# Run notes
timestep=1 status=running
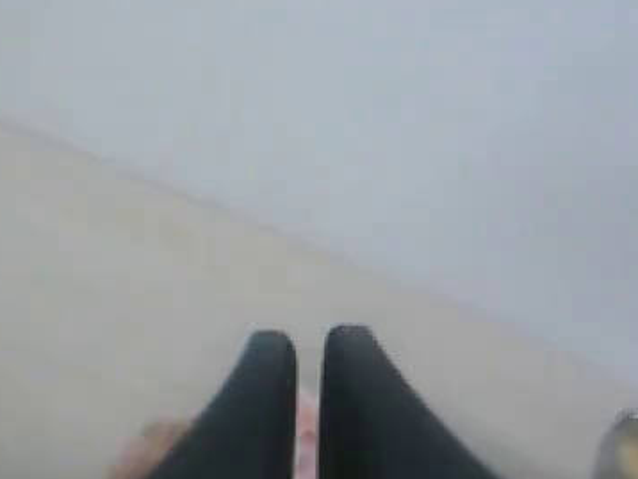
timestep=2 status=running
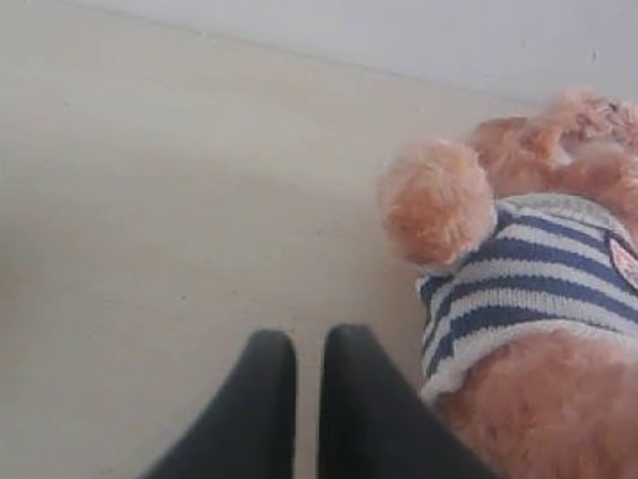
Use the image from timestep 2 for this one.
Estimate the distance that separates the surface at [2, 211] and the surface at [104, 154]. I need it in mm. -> Around 81mm, point to point.
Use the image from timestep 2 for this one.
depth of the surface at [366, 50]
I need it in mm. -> Depth: 670mm.
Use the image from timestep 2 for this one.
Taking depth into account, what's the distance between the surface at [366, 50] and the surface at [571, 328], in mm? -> I'd say 413mm.
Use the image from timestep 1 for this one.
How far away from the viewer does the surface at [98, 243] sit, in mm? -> About 584mm.
